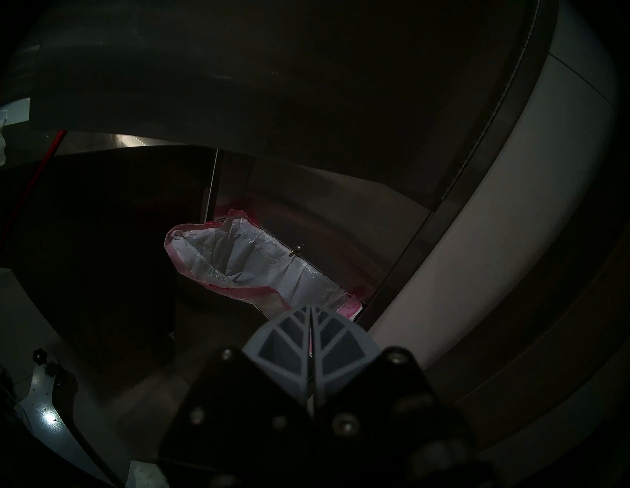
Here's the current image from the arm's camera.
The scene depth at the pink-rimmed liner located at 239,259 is 622 mm.
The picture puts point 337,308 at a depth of 507 mm.
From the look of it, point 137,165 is 369 mm from the camera.
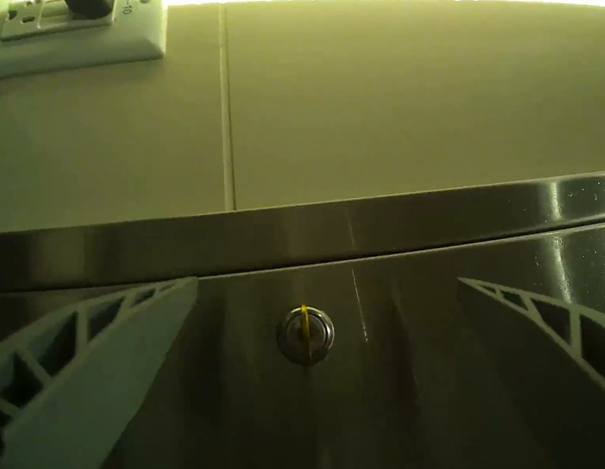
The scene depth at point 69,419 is 69 mm.
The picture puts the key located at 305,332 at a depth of 154 mm.
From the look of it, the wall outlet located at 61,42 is 179 mm from the camera.
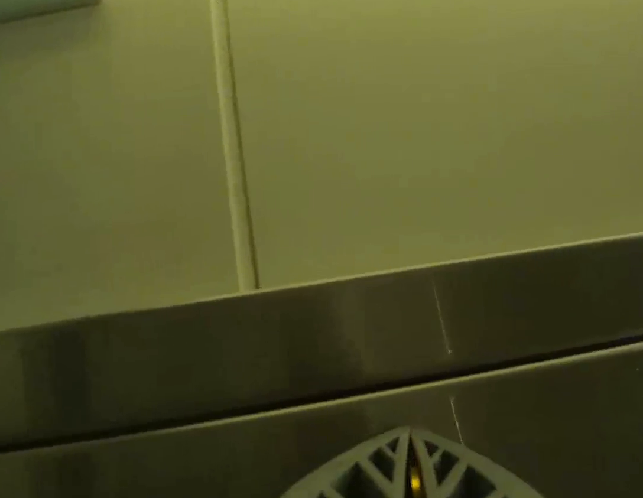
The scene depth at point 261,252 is 136 mm.
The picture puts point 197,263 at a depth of 136 mm.
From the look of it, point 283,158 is 143 mm from the camera.
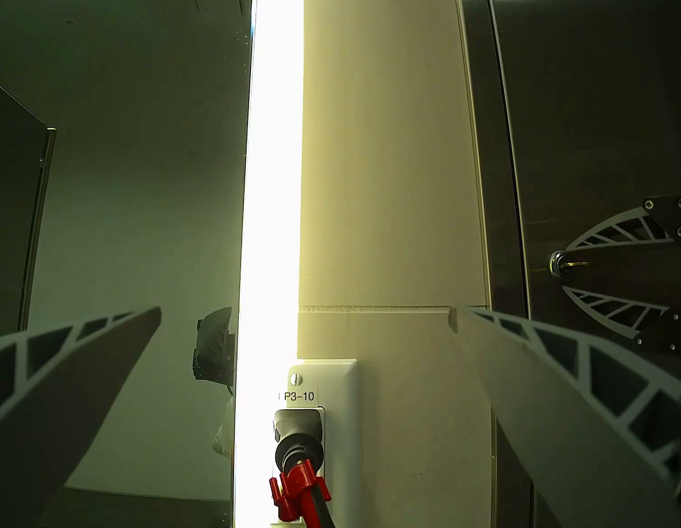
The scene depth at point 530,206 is 298 mm.
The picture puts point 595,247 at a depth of 290 mm.
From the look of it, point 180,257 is 1399 mm from the camera.
